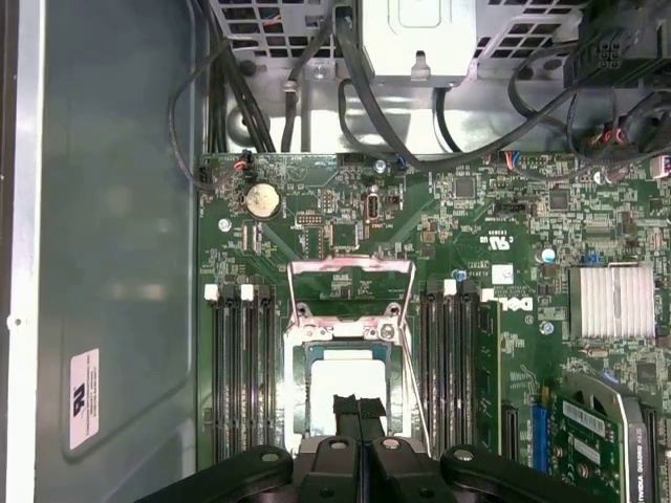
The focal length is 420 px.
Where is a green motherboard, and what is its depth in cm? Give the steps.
Position in the image: (504, 254)
Edge pixels: (430, 449), (439, 172)
Apparent size = sqrt((439 - 430)^2 + (449 - 172)^2) = 277 px
True size ≈ 16.9 cm
Depth = focal length * true size / apparent size = 420 * 16.9 / 277 = 25.6 cm
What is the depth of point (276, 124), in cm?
27.2
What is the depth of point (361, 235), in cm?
25.4
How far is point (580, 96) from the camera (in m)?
0.27
